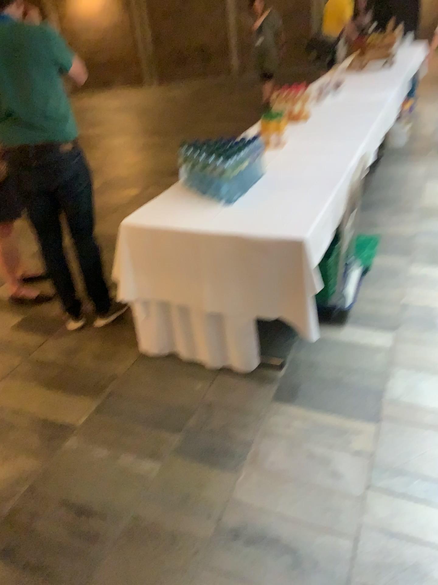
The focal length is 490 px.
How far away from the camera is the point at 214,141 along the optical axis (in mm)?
2311

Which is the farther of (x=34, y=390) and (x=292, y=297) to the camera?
(x=34, y=390)

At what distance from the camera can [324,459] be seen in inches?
70.0

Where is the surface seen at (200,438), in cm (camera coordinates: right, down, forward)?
(-7, 61, 193)

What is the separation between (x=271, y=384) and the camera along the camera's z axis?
7.03ft

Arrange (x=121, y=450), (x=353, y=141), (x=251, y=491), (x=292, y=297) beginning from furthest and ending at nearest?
(x=353, y=141), (x=292, y=297), (x=121, y=450), (x=251, y=491)

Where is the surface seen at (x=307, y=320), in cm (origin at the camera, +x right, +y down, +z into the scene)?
(40, 15, 216)

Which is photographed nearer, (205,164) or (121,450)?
(121,450)

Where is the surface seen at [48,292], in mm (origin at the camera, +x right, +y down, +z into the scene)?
(-1054, 39, 3008)

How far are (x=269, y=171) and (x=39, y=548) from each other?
1771 mm

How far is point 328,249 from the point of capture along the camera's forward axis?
2.20m

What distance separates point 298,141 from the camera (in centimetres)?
258

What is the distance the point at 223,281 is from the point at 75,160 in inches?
39.2

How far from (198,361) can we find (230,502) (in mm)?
795

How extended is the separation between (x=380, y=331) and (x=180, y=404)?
3.33 ft

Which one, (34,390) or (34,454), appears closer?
(34,454)

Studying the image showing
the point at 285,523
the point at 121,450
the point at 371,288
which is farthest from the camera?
the point at 371,288

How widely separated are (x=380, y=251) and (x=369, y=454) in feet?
4.76

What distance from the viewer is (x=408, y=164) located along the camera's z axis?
13.7 ft

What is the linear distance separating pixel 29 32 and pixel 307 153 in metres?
1.35

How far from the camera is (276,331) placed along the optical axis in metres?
2.36

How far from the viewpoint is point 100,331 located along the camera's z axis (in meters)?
2.65

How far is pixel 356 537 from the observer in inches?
60.0
